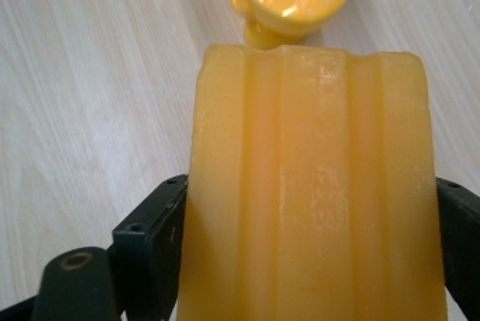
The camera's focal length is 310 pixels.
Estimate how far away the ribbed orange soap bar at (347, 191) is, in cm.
8.4
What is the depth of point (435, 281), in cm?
7.7
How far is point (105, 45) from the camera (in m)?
0.187
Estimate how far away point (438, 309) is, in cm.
7.6
